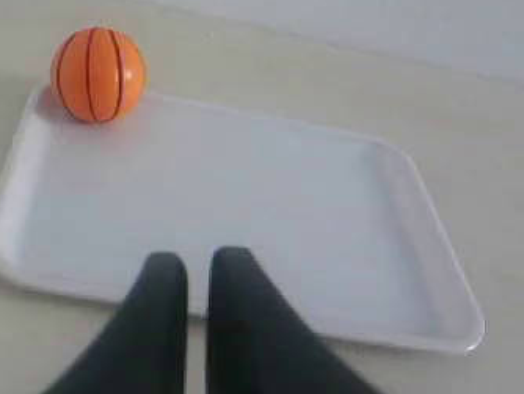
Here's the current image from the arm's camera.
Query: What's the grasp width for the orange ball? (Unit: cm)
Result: about 6.0cm
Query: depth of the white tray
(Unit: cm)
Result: about 45.4cm
